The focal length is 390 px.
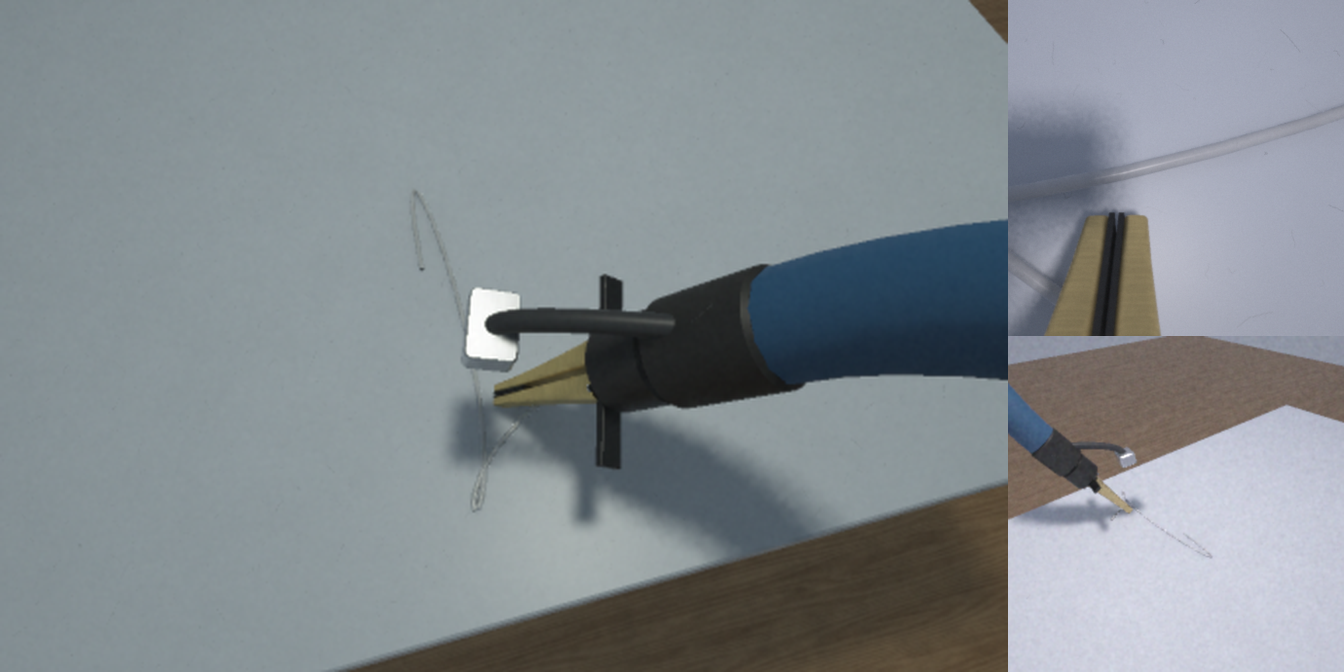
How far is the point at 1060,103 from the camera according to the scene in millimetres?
118

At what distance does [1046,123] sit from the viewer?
0.116 m

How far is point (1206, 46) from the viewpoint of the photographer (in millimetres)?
130

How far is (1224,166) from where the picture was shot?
12.6 centimetres

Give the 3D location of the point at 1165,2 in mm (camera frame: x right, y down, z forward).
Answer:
(-4, -57, 129)

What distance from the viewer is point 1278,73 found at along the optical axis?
5.30 inches

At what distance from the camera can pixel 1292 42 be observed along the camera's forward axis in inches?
5.42

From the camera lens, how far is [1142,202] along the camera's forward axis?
0.119 metres

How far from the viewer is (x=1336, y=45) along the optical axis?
0.463 feet

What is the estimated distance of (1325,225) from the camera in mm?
131
